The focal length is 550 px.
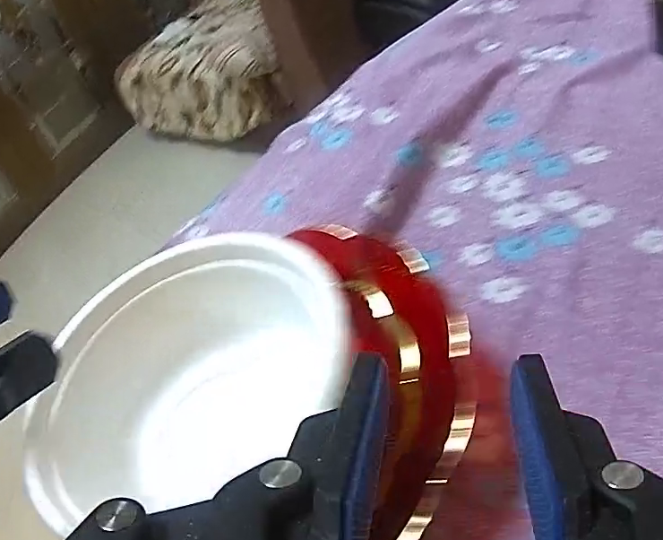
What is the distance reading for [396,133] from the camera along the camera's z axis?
39.5 cm

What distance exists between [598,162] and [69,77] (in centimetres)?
312.6

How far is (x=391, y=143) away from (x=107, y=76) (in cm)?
305.1

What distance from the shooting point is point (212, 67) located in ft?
5.460

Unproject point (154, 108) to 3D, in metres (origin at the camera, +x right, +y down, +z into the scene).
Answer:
(-0.862, -0.730, 2.441)

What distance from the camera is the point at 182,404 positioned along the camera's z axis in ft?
0.786

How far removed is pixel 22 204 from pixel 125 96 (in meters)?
0.866

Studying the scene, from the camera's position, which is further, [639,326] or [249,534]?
[639,326]

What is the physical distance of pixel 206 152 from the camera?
2313 mm

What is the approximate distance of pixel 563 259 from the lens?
0.279m

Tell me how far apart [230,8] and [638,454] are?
259.4 centimetres

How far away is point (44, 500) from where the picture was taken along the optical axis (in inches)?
6.87

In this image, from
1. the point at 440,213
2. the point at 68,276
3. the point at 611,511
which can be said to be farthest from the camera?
the point at 68,276

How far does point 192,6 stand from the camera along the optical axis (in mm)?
2753

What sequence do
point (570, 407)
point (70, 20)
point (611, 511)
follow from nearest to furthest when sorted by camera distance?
point (611, 511) → point (570, 407) → point (70, 20)

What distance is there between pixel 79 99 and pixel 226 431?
3.145m

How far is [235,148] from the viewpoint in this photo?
2220 mm

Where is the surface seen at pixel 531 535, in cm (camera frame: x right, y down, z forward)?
(7.6, 11.0, 19.5)

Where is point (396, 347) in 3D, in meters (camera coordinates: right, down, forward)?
(0.028, 0.035, 0.244)

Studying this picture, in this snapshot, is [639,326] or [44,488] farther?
[639,326]

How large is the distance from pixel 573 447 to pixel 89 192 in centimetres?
289.5

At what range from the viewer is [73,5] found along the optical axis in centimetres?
260.5
